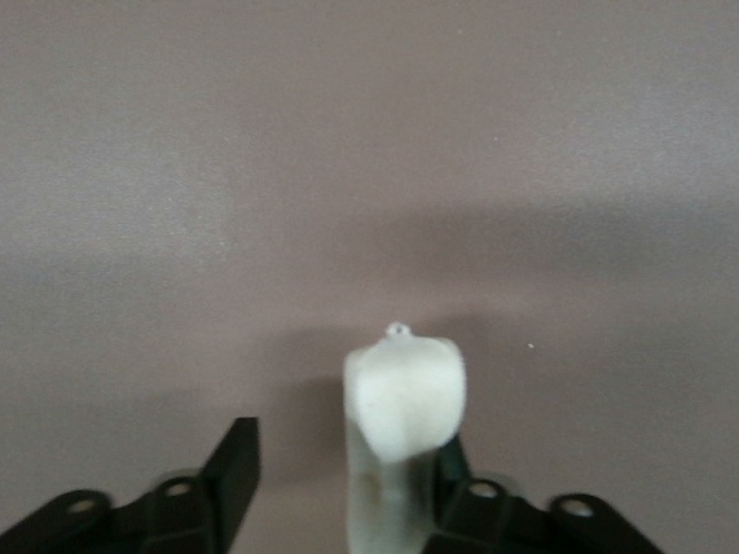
The bun at column 399, row 454 is at a depth of 5 inches.
Between the point at column 278, row 75 and the point at column 88, row 520, the one closer to the camera is the point at column 88, row 520.
The camera sees the point at column 656, row 530 at a depth of 8 inches.
The point at column 586, row 265 appears at a camera distance of 8 inches.
Measured from the camera, the farther of the point at column 88, row 501 and the point at column 14, row 139 is the point at column 14, row 139.
The point at column 88, row 501 and the bun at column 399, row 454 sit about 3 inches from each other.
distance from the point at column 88, row 520 to the point at column 383, row 414 is roughly 3 inches
